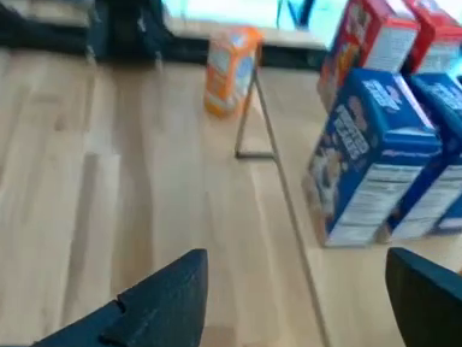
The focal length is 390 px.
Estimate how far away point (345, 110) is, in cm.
27.7
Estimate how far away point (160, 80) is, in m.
0.654
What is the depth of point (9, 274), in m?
0.397
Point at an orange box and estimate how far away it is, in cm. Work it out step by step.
Location: (235, 45)
Endpoints: (215, 115), (239, 28)
Span in the image = √((239 - 215)² + (115 - 28)²) = 90 px
Real span ≈ 13.4 cm
Distance from the camera = focal length × real span / span in the image = 390 × 13.4 / 90 = 58.1 cm
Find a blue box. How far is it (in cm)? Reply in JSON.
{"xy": [379, 143], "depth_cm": 23.4}
